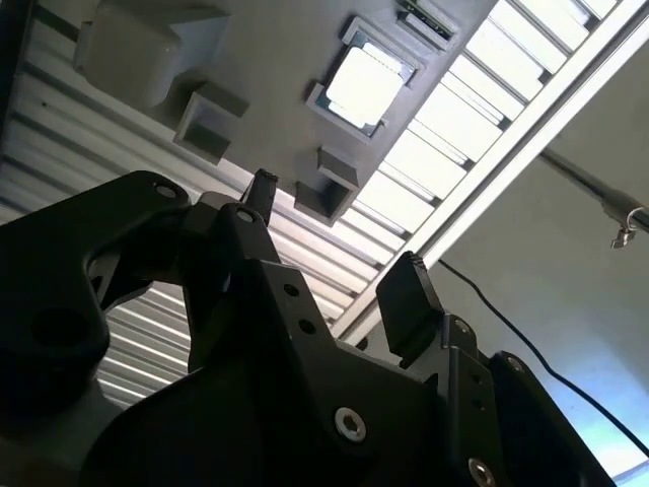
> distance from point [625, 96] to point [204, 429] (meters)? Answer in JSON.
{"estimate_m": 1.395}
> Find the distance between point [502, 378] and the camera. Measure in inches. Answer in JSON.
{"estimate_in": 4.1}
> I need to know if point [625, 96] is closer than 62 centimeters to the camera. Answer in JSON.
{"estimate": false}
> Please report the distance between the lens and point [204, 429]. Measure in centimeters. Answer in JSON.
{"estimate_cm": 6.1}
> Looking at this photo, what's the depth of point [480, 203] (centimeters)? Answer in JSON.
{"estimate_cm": 33.8}
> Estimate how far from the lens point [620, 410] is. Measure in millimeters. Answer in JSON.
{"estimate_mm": 1830}
